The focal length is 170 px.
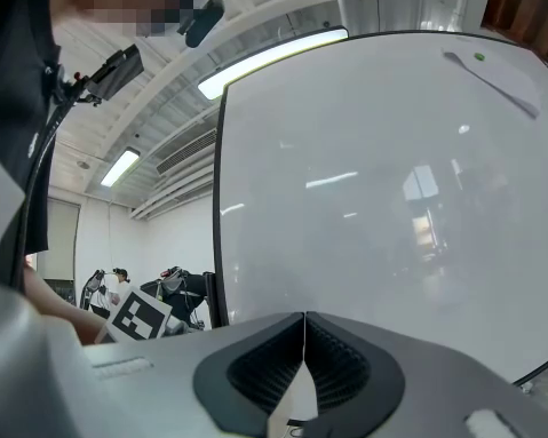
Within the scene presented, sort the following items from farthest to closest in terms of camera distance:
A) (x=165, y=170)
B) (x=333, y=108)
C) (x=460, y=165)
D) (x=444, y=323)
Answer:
(x=165, y=170)
(x=333, y=108)
(x=460, y=165)
(x=444, y=323)

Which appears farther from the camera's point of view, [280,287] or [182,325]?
[280,287]

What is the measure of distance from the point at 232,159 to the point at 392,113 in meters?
0.355

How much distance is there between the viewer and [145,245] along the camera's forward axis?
391.7 cm

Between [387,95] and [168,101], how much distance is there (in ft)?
7.692

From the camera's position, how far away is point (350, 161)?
10.90 inches

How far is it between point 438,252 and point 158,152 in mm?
3267

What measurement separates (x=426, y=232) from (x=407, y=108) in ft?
0.810

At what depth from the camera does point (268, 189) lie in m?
0.338

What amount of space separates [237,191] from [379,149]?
291mm

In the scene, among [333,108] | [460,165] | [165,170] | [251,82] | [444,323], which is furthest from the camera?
[165,170]

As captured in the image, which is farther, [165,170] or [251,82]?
[165,170]

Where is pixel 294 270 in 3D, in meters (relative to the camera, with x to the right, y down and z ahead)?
(0.034, 0.088, 0.285)

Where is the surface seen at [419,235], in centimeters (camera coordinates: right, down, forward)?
(22.1, 2.3, 20.7)

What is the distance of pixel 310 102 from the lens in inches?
13.39

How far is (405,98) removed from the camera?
0.809ft

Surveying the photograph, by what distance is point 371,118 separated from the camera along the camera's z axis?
0.273 metres

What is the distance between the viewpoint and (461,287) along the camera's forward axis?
0.519 feet

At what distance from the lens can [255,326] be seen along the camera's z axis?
81 millimetres

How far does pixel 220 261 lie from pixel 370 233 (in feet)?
0.956

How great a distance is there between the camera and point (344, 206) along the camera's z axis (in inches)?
10.55

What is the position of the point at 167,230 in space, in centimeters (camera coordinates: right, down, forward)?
(-238.8, 23.3, 367.3)

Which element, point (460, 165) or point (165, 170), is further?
point (165, 170)
